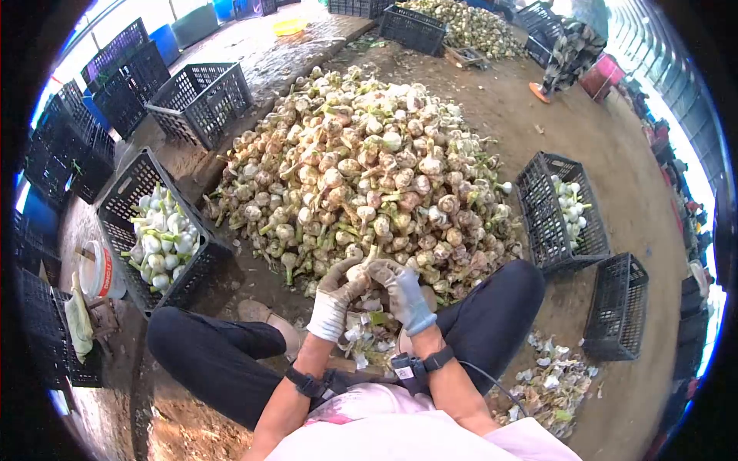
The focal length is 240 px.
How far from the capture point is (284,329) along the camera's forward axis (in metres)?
0.57

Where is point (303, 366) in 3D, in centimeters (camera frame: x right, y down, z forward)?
(-10.5, 20.1, 30.5)

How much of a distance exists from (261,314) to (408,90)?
0.90m

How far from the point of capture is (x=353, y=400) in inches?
11.95

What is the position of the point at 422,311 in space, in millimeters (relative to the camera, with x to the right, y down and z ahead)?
(79, 125, 358)

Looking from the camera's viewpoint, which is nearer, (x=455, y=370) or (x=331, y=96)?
(x=455, y=370)

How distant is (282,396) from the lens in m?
0.28

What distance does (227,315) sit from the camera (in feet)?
1.82

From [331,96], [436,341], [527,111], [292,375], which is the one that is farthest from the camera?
[527,111]

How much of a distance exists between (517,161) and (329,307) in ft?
3.60

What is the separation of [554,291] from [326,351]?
81.2 centimetres

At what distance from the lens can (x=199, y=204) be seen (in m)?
0.66

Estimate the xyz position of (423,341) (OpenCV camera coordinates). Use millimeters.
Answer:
(82, 174, 346)

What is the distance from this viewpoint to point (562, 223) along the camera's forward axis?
58.3 cm

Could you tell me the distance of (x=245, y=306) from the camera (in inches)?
23.02

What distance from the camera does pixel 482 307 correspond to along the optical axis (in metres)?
0.36

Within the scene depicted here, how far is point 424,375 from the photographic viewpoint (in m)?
0.32

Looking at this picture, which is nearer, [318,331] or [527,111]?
[318,331]

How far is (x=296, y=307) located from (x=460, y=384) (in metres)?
0.52

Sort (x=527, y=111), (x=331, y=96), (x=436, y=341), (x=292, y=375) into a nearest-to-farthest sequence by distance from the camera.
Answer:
(x=292, y=375)
(x=436, y=341)
(x=331, y=96)
(x=527, y=111)

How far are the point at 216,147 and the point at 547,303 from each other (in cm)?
134.7

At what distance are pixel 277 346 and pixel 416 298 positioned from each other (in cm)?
34.3
